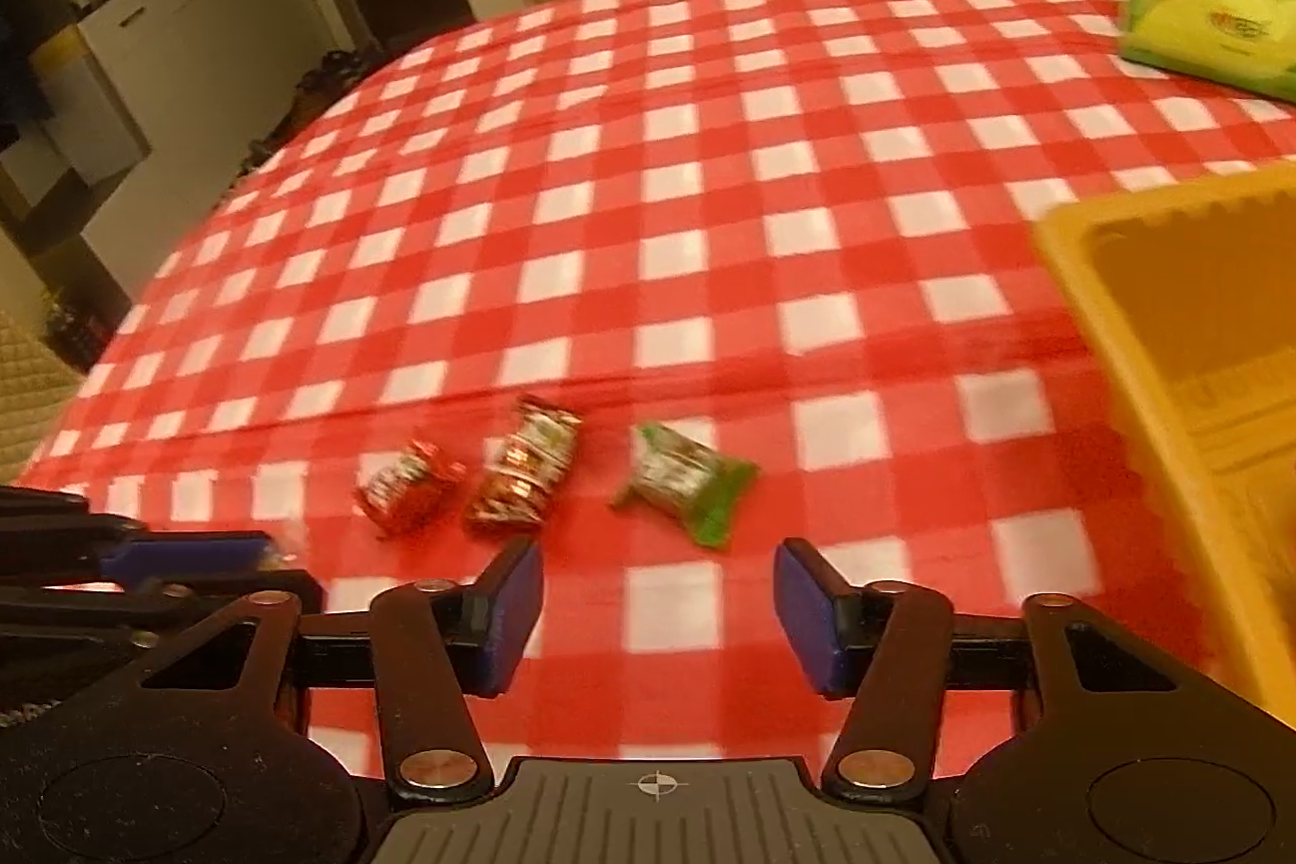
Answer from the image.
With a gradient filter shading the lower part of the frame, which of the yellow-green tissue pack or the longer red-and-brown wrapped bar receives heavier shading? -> The longer red-and-brown wrapped bar.
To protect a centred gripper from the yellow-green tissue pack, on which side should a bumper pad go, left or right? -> Right.
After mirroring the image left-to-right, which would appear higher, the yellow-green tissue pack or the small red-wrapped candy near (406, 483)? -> The yellow-green tissue pack.
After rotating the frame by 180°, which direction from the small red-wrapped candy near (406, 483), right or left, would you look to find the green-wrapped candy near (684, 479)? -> Left.
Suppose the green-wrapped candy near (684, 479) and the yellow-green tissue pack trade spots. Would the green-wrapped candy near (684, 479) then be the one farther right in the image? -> Yes.
